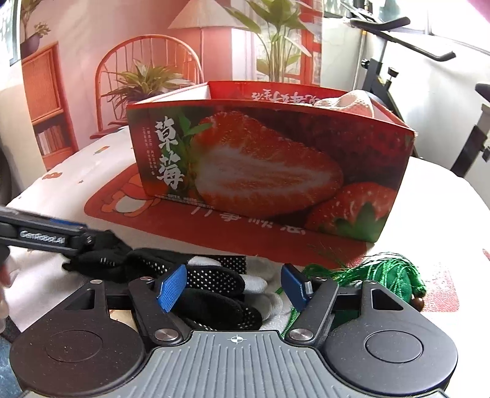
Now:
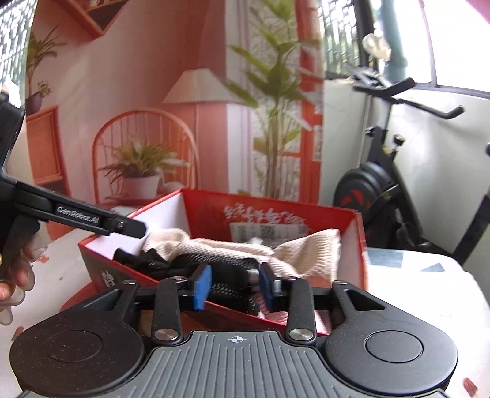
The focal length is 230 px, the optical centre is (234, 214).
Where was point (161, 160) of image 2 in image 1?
[166, 81]
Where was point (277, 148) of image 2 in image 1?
[279, 69]
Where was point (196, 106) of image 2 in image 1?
[201, 31]
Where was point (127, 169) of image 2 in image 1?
[132, 92]
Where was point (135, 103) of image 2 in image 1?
[140, 30]
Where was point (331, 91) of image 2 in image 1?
[326, 28]
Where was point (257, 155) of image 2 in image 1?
[260, 75]
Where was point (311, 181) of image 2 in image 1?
hidden
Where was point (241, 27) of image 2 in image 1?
out of view
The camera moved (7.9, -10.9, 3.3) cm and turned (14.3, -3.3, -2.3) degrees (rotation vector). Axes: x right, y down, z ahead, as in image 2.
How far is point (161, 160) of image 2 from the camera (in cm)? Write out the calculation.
In image 1: (166, 81)
Lens distortion: too large to triangulate
Depth ≈ 79.4 cm
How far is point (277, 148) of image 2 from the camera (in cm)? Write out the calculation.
In image 1: (279, 69)
Lens distortion: too large to triangulate
Depth ≈ 83.9 cm
